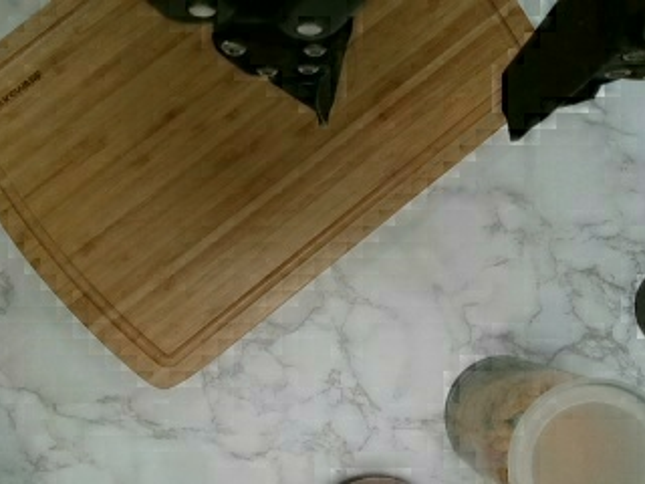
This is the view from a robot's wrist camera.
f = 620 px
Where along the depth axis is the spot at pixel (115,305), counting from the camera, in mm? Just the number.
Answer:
465
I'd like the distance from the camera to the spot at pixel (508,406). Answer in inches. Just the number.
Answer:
15.7
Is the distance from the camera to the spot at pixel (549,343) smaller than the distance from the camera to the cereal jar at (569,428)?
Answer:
No
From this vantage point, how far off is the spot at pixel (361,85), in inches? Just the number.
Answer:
19.3
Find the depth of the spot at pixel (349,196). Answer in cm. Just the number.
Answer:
48.9
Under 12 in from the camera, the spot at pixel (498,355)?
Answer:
No
